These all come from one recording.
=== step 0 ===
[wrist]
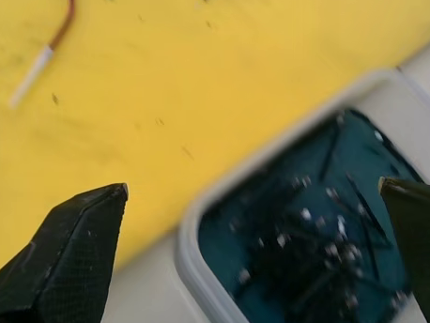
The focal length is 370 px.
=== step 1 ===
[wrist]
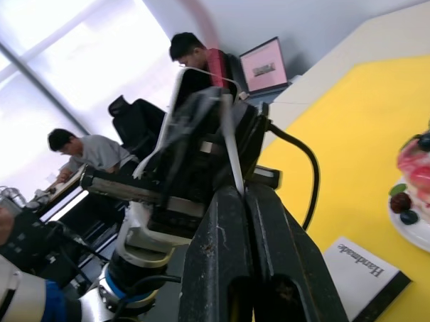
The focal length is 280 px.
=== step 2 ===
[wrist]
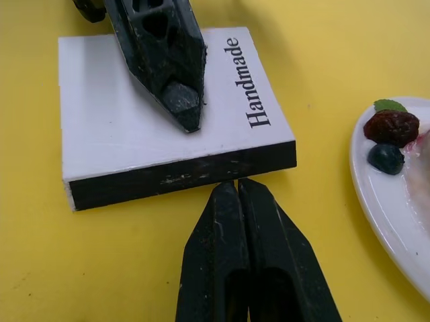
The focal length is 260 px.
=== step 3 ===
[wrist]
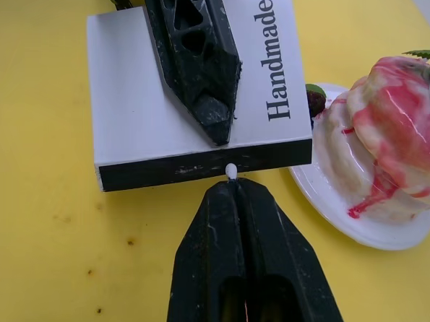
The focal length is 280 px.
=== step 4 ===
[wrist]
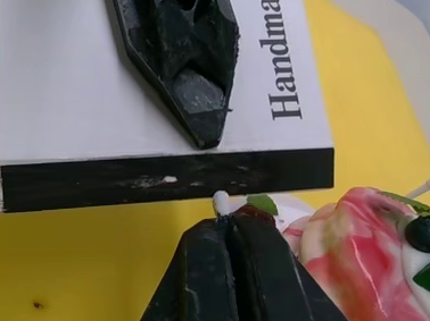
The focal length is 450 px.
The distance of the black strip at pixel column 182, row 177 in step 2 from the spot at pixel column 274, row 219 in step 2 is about 3.6 cm.
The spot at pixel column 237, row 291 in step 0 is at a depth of 20.3 cm.
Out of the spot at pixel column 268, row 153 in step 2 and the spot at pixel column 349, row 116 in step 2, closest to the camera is the spot at pixel column 268, row 153 in step 2.
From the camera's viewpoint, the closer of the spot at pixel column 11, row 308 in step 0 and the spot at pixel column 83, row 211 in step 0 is the spot at pixel column 11, row 308 in step 0.
